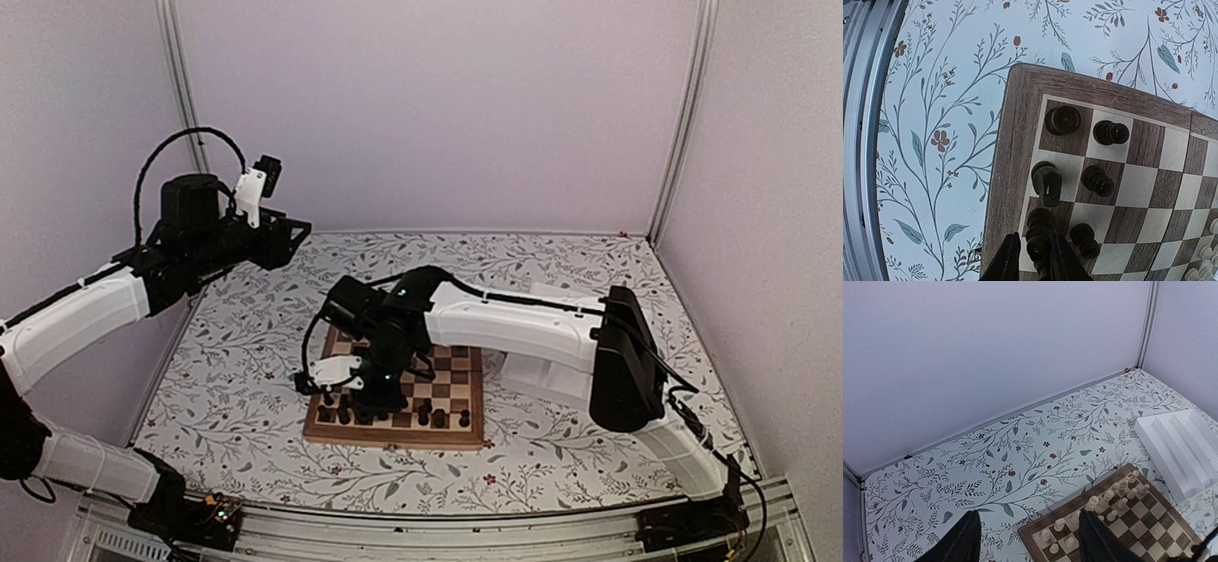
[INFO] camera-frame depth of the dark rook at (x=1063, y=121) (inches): 4
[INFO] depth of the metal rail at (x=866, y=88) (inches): 5
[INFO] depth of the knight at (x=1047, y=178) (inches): 3
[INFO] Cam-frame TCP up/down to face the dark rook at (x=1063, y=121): up
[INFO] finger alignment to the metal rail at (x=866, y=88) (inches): left by 6, then up by 3
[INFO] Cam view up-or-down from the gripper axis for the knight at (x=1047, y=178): up
